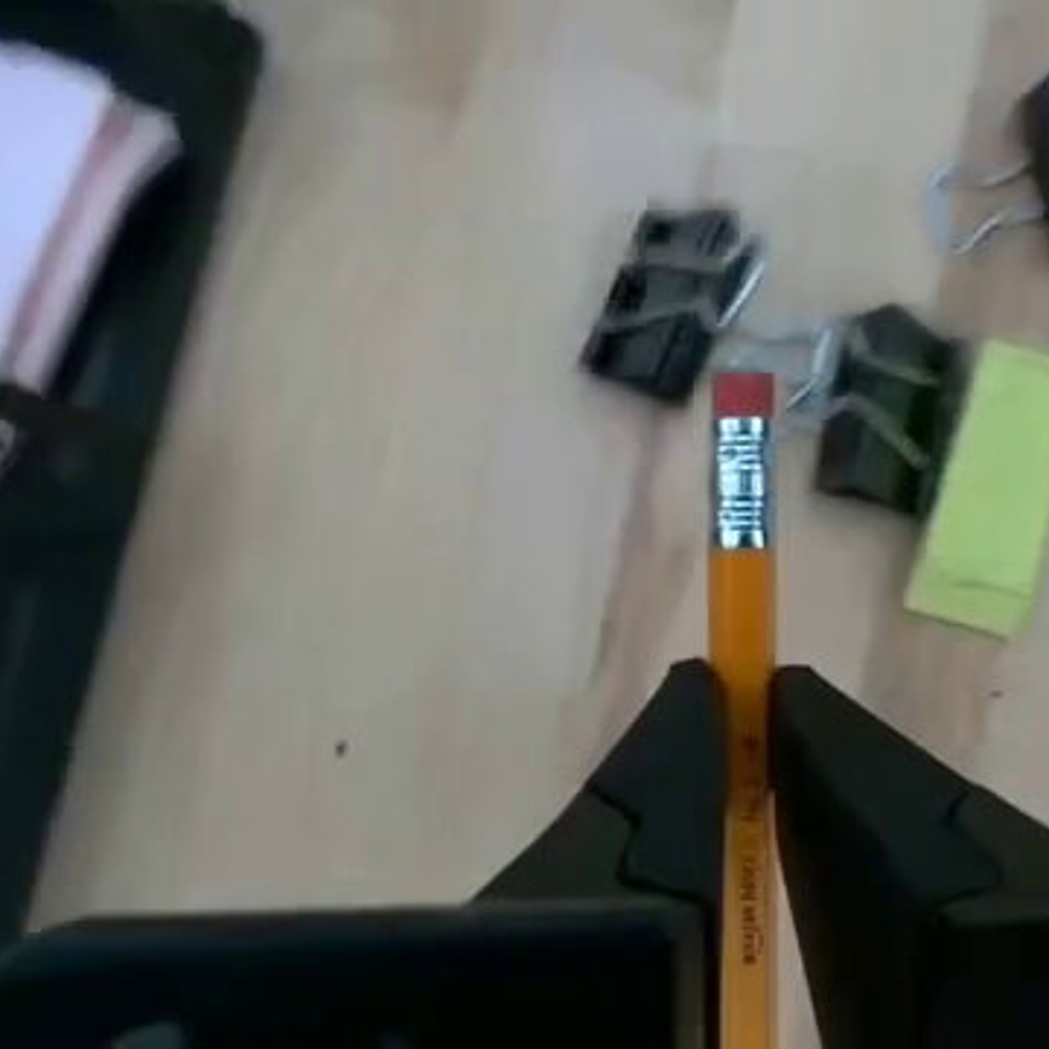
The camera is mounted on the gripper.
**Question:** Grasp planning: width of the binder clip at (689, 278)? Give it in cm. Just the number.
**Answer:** 2.1

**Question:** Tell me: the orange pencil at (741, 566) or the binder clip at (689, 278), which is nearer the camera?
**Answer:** orange pencil

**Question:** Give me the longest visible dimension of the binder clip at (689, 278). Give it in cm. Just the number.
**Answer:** 3.4

